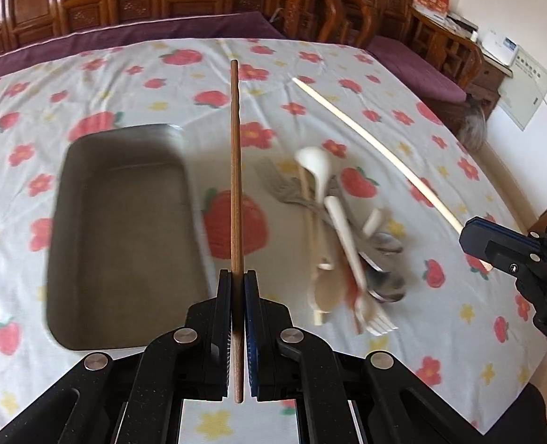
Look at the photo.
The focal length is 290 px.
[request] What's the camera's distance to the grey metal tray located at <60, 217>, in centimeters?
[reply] Approximately 19.2 cm.
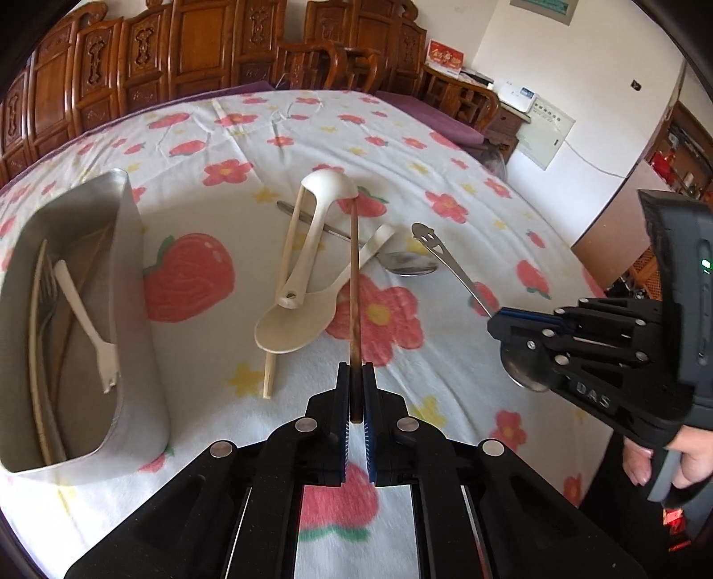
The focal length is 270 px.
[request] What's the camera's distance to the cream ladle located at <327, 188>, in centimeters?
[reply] Approximately 21.7 cm.
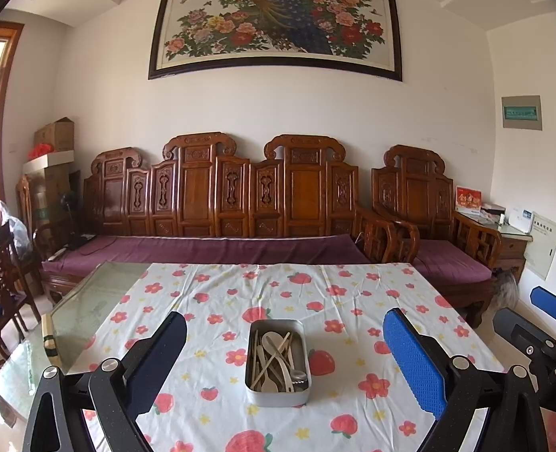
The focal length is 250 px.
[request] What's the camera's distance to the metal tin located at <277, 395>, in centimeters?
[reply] Approximately 35.0 cm.
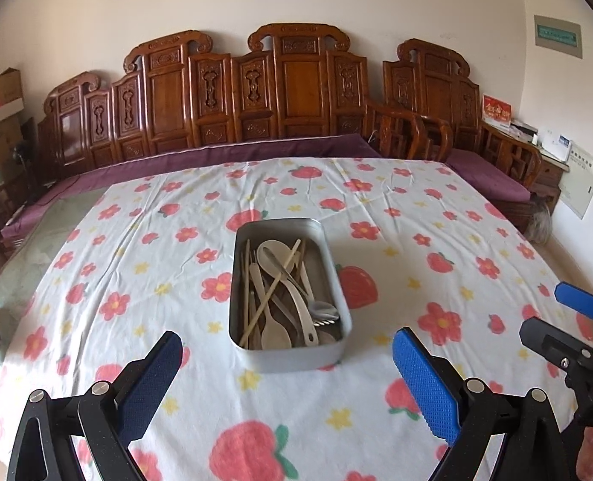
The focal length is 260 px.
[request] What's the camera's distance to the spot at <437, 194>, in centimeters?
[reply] Approximately 58.4 cm.
